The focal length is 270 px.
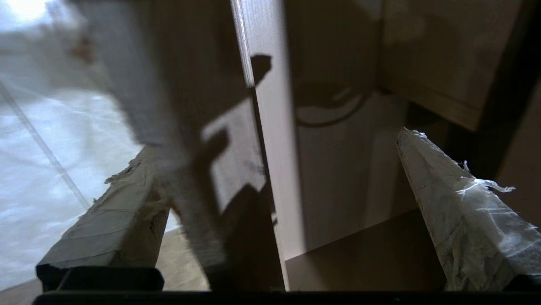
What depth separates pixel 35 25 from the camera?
1.121 ft

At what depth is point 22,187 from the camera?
17.07 inches

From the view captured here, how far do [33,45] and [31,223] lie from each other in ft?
1.012

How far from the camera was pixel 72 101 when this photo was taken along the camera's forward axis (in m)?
0.398

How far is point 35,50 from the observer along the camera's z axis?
0.354 meters

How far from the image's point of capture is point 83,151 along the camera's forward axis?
1.444ft

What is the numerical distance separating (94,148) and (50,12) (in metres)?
0.199

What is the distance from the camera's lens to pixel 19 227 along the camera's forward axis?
46.5 cm

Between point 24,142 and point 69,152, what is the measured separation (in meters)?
0.058

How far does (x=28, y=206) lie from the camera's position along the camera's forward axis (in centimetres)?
45.3

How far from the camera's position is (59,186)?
0.455 metres

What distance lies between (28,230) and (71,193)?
10.5 cm

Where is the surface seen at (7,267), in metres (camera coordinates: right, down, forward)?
(-0.490, 0.208, 0.495)

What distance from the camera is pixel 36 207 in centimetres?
45.7

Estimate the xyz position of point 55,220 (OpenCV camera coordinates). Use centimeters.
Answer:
(-39.3, 11.9, 48.2)

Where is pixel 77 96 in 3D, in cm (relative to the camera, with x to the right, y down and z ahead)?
(-29.1, -8.6, 39.8)

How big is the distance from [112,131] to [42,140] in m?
0.096

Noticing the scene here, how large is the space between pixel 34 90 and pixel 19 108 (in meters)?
0.036
